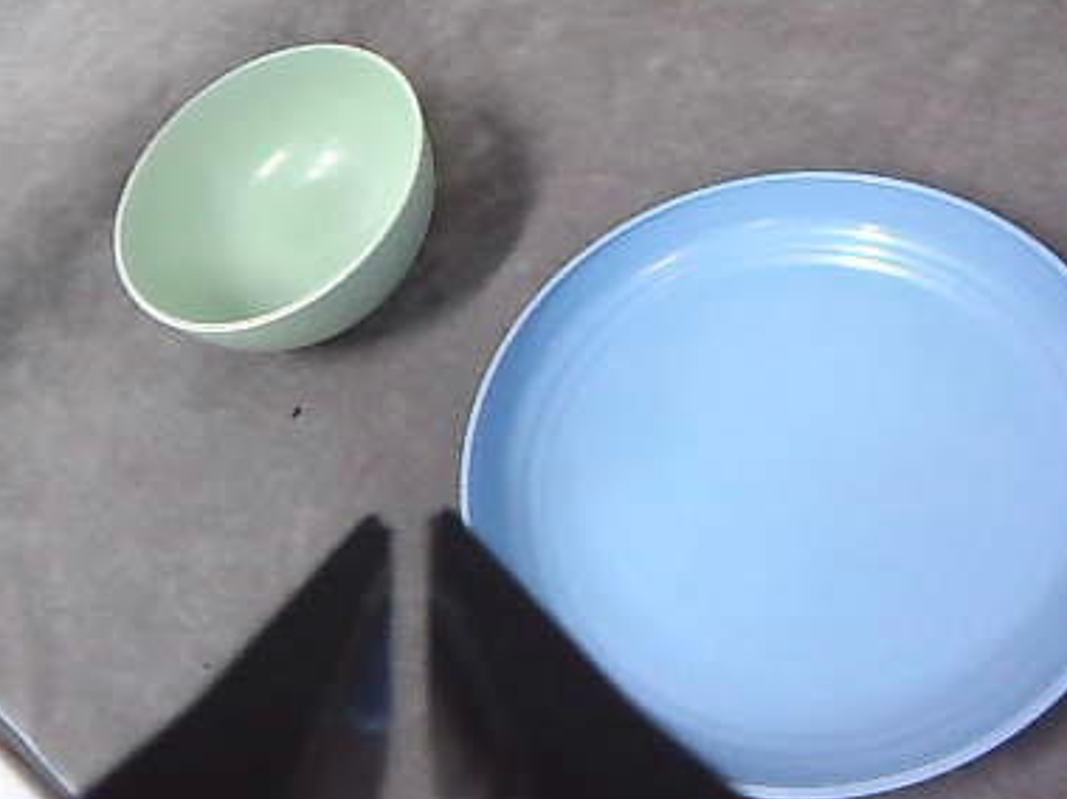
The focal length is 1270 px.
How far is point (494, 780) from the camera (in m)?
0.086
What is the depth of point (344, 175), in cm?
53.6
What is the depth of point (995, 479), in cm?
36.9
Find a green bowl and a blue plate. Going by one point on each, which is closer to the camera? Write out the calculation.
Green bowl: pixel (274, 215), depth ≈ 55.0 cm
Blue plate: pixel (812, 454), depth ≈ 39.3 cm
Depths: 39.3 < 55.0
Closer: blue plate
